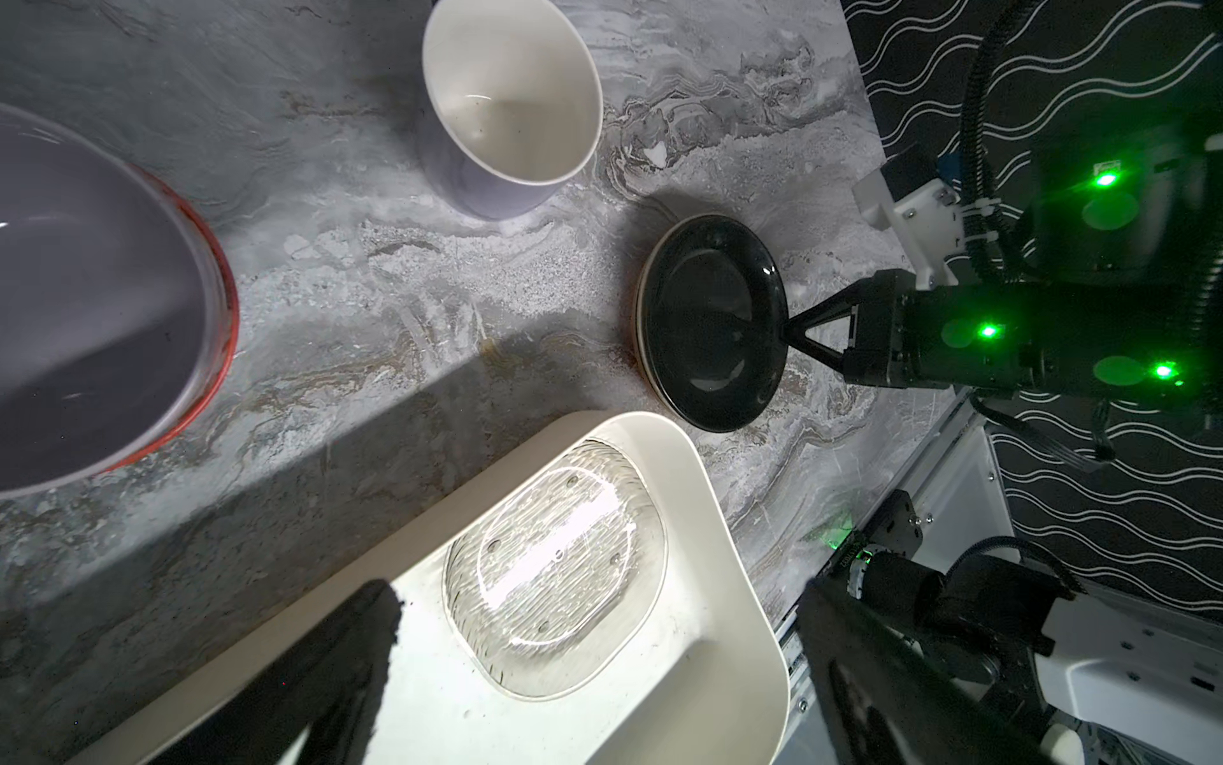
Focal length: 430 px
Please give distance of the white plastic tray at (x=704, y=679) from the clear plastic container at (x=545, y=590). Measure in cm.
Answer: 15.5 centimetres.
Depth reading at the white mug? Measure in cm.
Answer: 27.5 centimetres.
